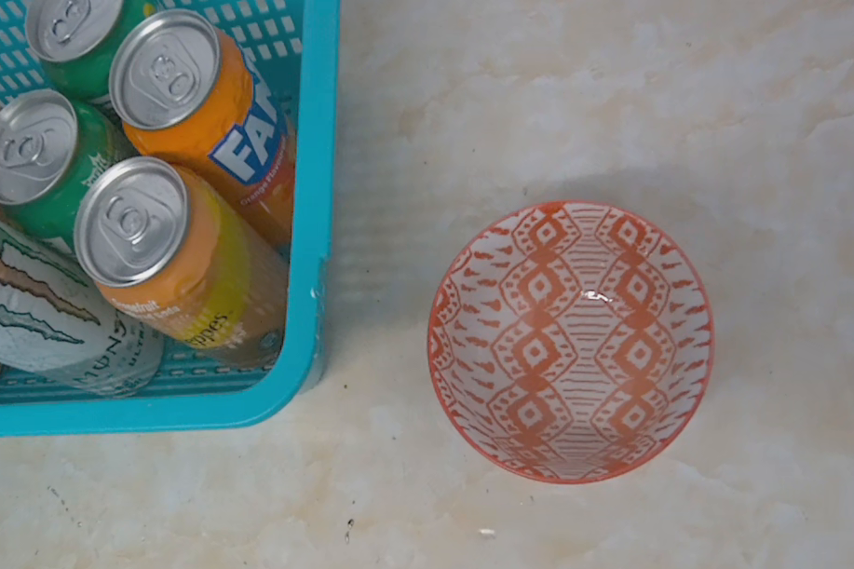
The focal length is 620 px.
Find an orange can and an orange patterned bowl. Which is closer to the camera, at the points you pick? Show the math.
Orange can: at (193, 98), depth ≈ 26.4 cm
Orange patterned bowl: at (571, 307), depth ≈ 30.2 cm
Comparison: 26.4 < 30.2
Closer: orange can
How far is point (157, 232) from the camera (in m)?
0.253
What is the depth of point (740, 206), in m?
0.306
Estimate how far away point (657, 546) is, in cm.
28.5
